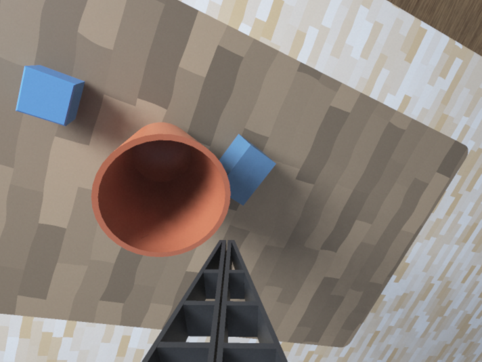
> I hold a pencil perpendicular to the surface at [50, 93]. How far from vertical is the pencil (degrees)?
0°
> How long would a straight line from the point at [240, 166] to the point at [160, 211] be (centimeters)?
6.4 cm
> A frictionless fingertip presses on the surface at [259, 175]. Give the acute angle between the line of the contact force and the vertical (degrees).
0°
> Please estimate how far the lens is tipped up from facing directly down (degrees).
26°
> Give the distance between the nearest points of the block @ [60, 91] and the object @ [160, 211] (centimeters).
3.5 cm
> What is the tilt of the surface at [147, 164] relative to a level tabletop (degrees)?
0°
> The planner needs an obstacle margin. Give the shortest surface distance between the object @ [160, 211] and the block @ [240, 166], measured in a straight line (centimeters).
1.2 cm
